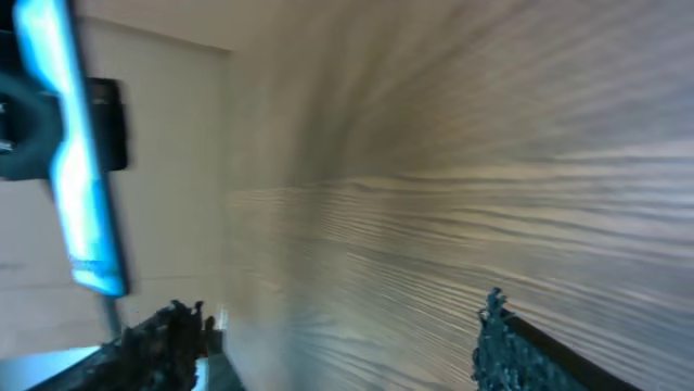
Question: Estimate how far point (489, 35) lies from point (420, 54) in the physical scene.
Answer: 2.8 inches.

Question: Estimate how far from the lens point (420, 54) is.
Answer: 11.8 inches.

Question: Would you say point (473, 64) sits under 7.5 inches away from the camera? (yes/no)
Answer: No.

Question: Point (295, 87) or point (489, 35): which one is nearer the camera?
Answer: Point (489, 35).

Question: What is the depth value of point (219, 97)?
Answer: 39.5 inches.

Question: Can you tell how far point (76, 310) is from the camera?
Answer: 32.2 inches.

